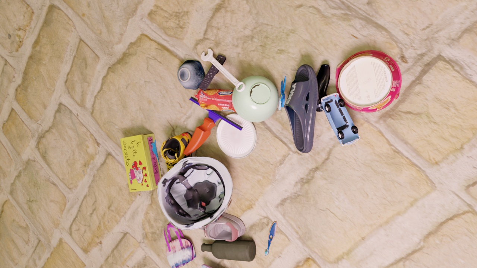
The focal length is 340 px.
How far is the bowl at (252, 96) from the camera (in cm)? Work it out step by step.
Opposite edges: (232, 98), (279, 98)
Actual size ≈ 14.6 cm
Apparent size = 279 - 232 = 47 px
Distance from the camera = focal length * actual size / apparent size = 340 * 14.6 / 47 = 105.6 cm
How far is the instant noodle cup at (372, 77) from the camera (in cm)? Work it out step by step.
Opposite edges: (335, 81), (401, 81)
Actual size ≈ 18.2 cm
Apparent size = 401 - 335 = 66 px
Distance from the camera = focal length * actual size / apparent size = 340 * 18.2 / 66 = 93.8 cm
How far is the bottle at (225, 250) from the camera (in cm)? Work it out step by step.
Opposite edges: (201, 247), (255, 251)
Actual size ≈ 19.9 cm
Apparent size = sqrt((255 - 201)^2 + (251 - 247)^2) = 54 px
Distance from the camera = focal length * actual size / apparent size = 340 * 19.9 / 54 = 125.3 cm
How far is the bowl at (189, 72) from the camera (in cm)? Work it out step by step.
Opposite edges: (190, 59), (190, 89)
Actual size ≈ 10.5 cm
Apparent size = 89 - 59 = 30 px
Distance from the camera = focal length * actual size / apparent size = 340 * 10.5 / 30 = 119.0 cm
